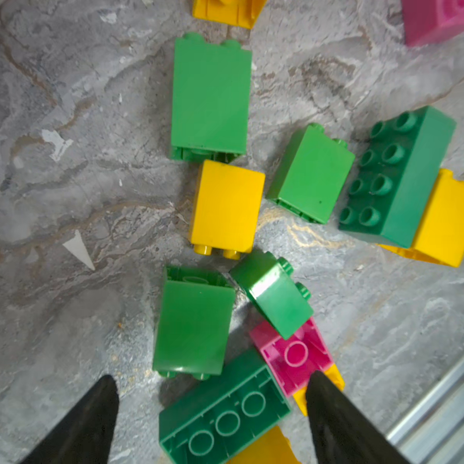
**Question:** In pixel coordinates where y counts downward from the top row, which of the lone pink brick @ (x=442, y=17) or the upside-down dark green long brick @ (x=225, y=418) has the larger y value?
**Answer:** the upside-down dark green long brick

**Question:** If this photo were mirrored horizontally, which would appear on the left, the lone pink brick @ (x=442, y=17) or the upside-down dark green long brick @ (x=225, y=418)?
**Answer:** the lone pink brick

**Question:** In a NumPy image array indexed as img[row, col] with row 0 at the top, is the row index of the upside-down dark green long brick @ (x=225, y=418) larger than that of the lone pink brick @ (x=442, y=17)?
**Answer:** yes

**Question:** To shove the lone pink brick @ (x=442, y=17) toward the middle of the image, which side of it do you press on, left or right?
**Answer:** right

